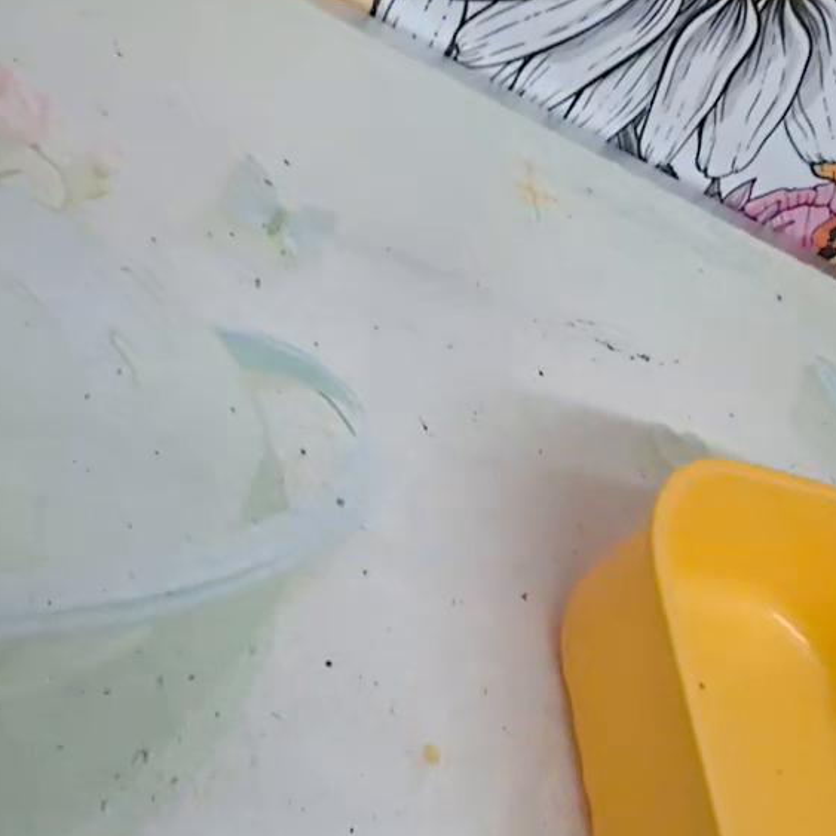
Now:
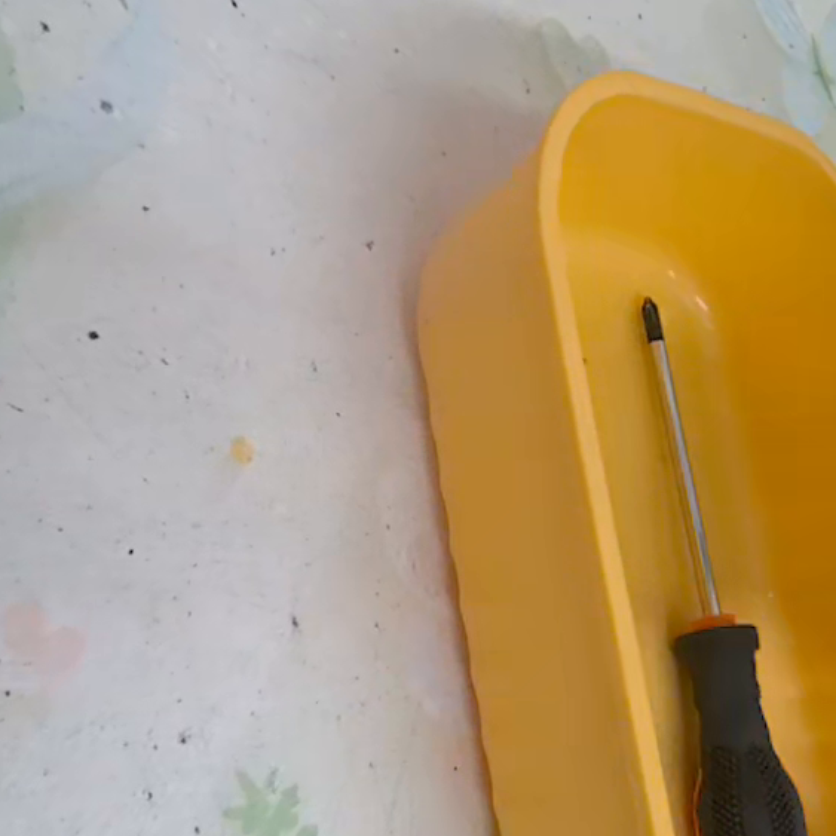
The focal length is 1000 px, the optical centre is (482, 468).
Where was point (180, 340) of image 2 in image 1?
[389, 668]
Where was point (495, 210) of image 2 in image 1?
[623, 565]
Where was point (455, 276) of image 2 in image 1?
[594, 617]
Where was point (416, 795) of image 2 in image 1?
out of view
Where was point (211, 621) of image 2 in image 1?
out of view
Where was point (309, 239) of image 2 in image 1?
[481, 593]
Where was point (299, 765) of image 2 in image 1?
out of view
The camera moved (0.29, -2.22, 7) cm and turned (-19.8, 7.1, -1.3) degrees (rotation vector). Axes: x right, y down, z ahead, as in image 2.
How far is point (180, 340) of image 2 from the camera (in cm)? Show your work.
In image 1: (389, 668)
Lens distortion: small, but non-square pixels can throw off triangulation
Depth by eye ≈ 23.0 cm
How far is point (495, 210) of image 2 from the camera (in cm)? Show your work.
In image 1: (623, 565)
Lens distortion: small, but non-square pixels can throw off triangulation
Depth by eye ≈ 24.3 cm
